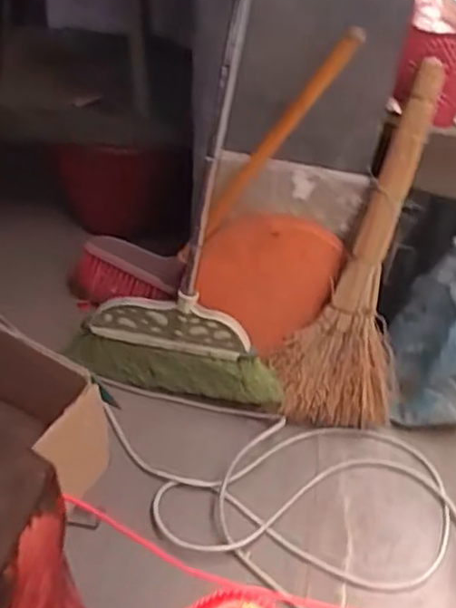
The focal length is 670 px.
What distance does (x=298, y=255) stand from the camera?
100.8 cm

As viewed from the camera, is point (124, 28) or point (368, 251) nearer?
point (368, 251)

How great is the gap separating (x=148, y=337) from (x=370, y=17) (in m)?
0.544

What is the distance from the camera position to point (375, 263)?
975 millimetres

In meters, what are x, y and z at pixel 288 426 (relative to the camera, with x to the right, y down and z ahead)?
(0.097, 0.192, 1.046)

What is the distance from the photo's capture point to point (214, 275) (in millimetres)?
1011

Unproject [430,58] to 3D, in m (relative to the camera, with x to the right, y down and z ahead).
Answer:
(0.277, -0.336, 0.897)

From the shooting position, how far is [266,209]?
1028 mm

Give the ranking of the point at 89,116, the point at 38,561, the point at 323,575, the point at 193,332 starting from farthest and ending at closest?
the point at 89,116
the point at 193,332
the point at 323,575
the point at 38,561

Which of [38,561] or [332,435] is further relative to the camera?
[332,435]

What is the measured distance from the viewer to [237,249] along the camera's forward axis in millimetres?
1006

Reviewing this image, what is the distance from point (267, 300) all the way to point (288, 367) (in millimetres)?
108

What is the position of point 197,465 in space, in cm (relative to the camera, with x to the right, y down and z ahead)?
(-4.3, 23.6, 98.3)

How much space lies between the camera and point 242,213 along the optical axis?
3.407 ft

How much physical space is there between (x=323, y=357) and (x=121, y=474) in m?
0.339

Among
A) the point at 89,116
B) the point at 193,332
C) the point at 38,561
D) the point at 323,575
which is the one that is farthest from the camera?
the point at 89,116

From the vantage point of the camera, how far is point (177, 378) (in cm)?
104.4

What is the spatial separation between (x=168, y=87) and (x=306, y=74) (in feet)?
1.966

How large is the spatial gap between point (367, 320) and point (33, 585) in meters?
0.736

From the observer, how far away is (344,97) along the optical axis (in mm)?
921

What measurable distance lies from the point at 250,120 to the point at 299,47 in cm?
13.4

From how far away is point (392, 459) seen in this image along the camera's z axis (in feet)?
3.374
